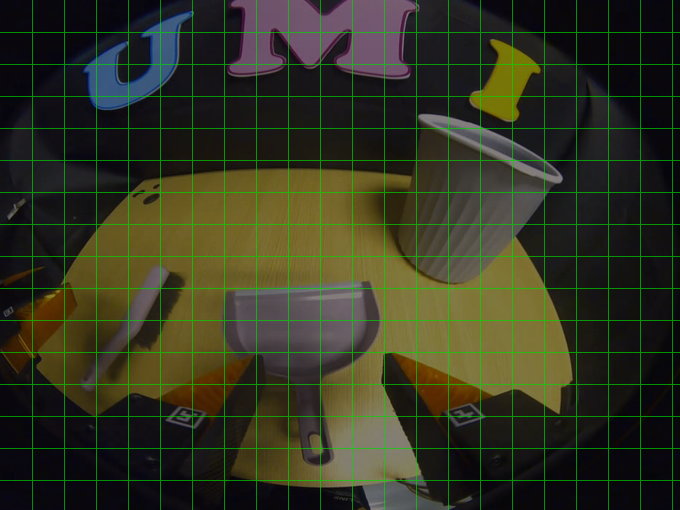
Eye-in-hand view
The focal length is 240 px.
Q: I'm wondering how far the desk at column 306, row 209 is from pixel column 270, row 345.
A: Close to 12.8 inches.
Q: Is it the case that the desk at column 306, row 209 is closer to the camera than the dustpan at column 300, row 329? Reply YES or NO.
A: NO
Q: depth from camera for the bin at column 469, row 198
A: 9.6 inches or so.
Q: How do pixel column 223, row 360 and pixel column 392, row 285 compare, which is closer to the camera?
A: Pixel column 223, row 360 is in front.
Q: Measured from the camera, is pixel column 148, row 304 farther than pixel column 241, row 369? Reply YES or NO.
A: YES
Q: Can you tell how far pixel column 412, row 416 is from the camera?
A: I'd estimate 3.3 inches.
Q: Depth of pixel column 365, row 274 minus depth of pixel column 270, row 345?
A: Around 4.5 inches deeper.
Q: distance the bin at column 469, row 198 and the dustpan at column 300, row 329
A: Looks like 11.0 inches.
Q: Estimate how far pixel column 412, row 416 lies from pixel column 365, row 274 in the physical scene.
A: 12.0 inches or so.
